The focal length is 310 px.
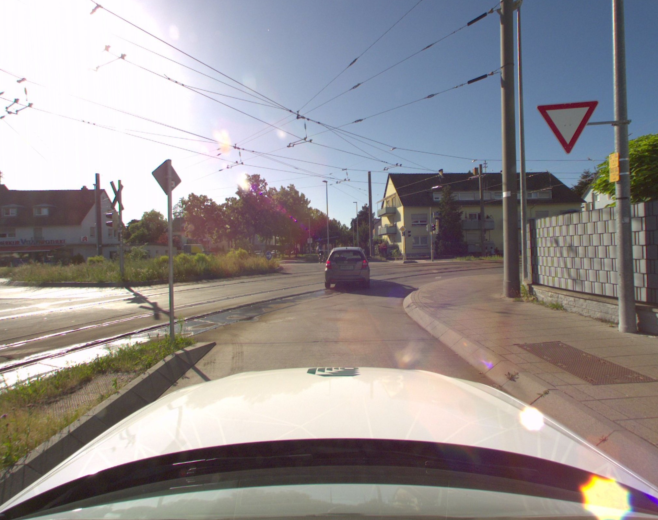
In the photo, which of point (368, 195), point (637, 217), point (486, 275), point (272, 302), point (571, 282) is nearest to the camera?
point (637, 217)

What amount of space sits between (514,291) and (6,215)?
5646cm

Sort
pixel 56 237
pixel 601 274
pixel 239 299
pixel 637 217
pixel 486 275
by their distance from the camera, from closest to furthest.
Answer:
pixel 637 217 < pixel 601 274 < pixel 239 299 < pixel 486 275 < pixel 56 237

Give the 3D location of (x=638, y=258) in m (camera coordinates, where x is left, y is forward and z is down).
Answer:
(-4.47, 4.55, -0.02)

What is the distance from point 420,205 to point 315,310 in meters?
34.5

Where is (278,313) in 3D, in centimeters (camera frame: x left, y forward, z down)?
(119, 745, 125)

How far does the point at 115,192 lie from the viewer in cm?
1396

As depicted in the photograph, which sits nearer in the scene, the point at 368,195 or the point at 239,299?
the point at 239,299

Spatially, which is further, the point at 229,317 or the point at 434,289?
the point at 434,289

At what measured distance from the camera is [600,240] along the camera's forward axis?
5.17 meters

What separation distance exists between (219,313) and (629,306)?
25.2 feet

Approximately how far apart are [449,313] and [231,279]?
38.8 feet

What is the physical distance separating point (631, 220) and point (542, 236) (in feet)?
6.74

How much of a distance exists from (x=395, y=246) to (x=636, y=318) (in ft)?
126

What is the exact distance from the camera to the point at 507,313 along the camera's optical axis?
239 inches

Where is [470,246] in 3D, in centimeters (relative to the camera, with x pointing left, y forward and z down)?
(-1751, 3896, -171)

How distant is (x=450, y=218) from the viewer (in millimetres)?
34897

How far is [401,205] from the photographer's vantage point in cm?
4034

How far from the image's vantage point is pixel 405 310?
7.45 m

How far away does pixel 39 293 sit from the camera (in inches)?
452

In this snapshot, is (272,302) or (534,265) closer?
(534,265)

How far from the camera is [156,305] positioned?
8.89 m

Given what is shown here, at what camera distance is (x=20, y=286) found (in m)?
13.5
